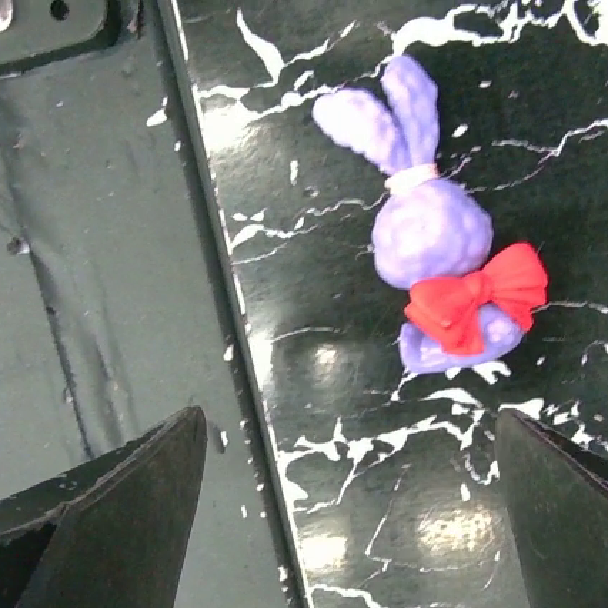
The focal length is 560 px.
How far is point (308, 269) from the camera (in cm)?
18.6
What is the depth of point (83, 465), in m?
0.10
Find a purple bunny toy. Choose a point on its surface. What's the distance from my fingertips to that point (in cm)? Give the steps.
Where the fingertips would meet: pixel (348, 418), depth ~ 14.9 cm
Purple bunny toy: pixel (430, 233), depth ~ 15.2 cm
Ahead = object depth - fingertip depth = 15.2 - 14.9 = 0.3 cm
Right of the fingertips ~ 2.2 cm
Down from the fingertips ~ -5.0 cm
Distance = sqrt(ahead**2 + right**2 + down**2) = sqrt(0.3**2 + 2.2**2 + (-5.0)**2) = 5.5 cm
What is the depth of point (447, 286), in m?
0.15
